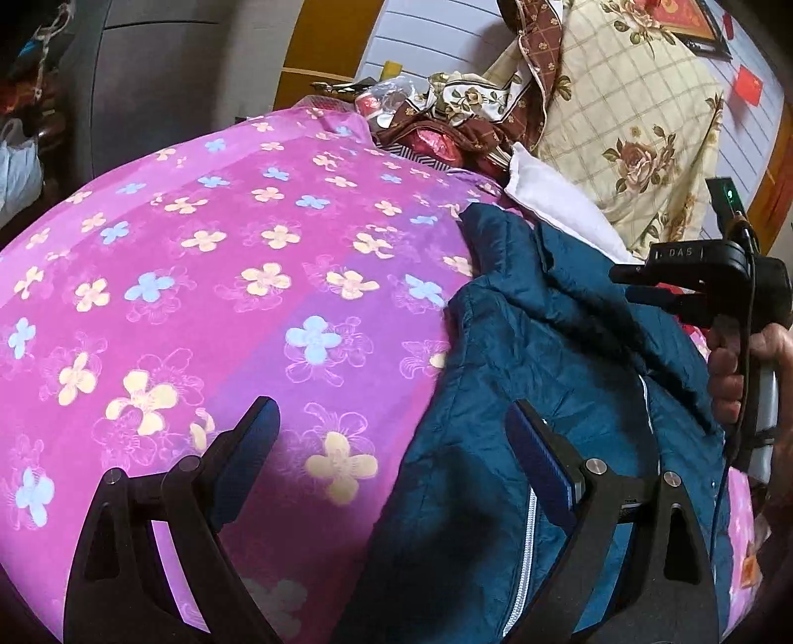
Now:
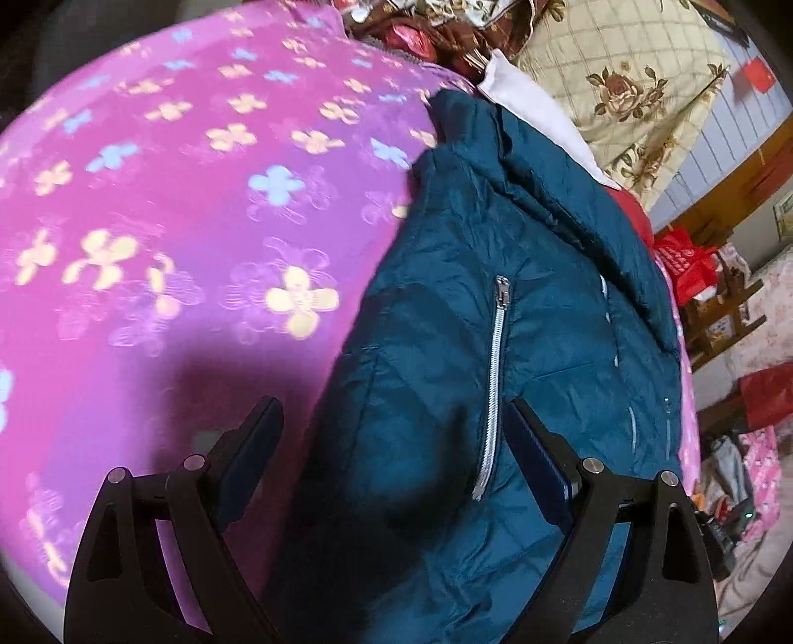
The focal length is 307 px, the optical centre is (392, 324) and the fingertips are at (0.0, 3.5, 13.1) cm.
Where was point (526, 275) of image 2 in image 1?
[565, 412]
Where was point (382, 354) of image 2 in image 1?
[421, 525]
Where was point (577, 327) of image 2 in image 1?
[616, 450]
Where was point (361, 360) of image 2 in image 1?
[401, 528]
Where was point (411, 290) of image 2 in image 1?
[449, 454]
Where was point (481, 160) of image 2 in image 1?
[517, 289]
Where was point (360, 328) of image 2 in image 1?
[399, 497]
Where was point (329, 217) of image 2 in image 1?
[366, 375]
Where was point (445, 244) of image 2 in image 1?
[483, 403]
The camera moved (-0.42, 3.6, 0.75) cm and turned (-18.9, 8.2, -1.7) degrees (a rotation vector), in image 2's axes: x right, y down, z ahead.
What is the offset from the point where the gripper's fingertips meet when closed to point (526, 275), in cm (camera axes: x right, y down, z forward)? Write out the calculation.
Match in image 1: (565, 412)
Lens distortion: too large to triangulate
Depth ≈ 21.5 cm
Right of the camera ≈ 10.2 cm
Down from the camera ≈ -3.7 cm
Offset = (right, down, depth) - fingertips = (10.2, -3.7, 21.5) - (0.0, 3.5, 13.1) = (10.2, -7.2, 8.4) cm
Would the fingertips close on that exact spot? no
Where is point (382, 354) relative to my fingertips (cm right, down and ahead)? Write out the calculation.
Match in image 1: (421, 525)
Lens distortion: too large to triangulate
Depth ≈ 14.0 cm
Right of the camera = (x - centre x) · depth / focal length = (382 - 392) · 14.0 / 307 = -0.5 cm
Down from the camera = (y - centre y) · depth / focal length = (354 - 324) · 14.0 / 307 = 1.4 cm
Offset = (right, down, depth) - fingertips = (-0.5, 1.4, 14.0) - (0.0, 3.5, 13.1) = (-0.5, -2.1, 0.9) cm
Would the fingertips close on that exact spot? maybe
